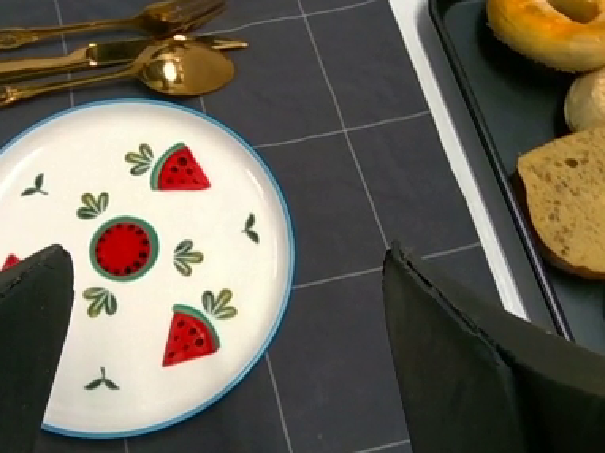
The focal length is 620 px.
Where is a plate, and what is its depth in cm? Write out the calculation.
Pixel: (0, 201)
Edges: (25, 131), (229, 390)
Span in the image = √((229 - 25)² + (390 - 131)²) = 330 px
Actual span ≈ 20.4 cm
Distance = focal length × actual span / span in the image = 620 × 20.4 / 330 = 38.3 cm
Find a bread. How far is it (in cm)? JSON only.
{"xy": [561, 15], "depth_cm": 40.2}
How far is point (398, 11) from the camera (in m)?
0.456
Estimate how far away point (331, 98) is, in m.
0.425
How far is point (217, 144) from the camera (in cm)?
39.9
